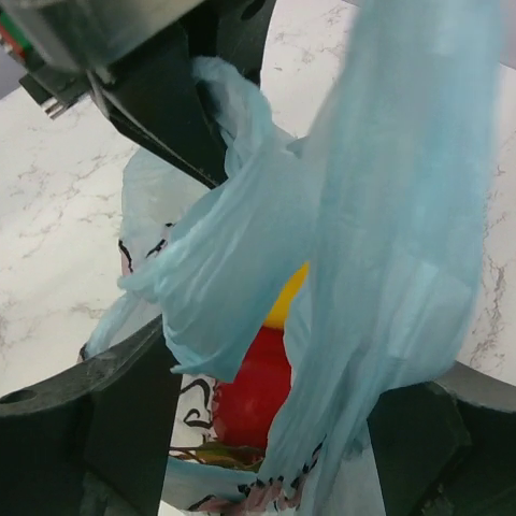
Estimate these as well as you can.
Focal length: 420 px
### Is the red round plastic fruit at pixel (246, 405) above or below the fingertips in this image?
below

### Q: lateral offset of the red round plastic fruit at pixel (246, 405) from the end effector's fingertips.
1.7 centimeters to the left

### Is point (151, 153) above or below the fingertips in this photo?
above

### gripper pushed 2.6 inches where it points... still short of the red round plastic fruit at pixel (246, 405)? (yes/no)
no

